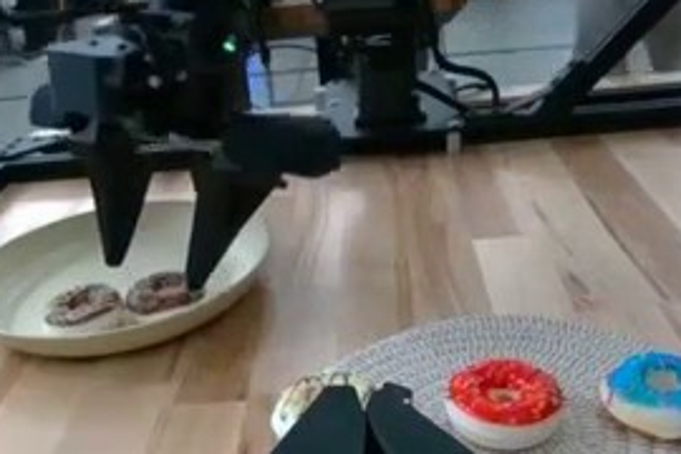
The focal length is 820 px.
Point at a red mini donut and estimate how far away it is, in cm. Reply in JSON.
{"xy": [505, 392], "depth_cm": 36.5}
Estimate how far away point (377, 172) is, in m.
0.71
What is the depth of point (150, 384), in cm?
44.9
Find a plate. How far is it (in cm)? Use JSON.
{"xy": [46, 261], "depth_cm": 58.7}
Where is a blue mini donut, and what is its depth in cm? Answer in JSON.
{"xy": [662, 394], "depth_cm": 34.9}
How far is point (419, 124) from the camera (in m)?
0.75
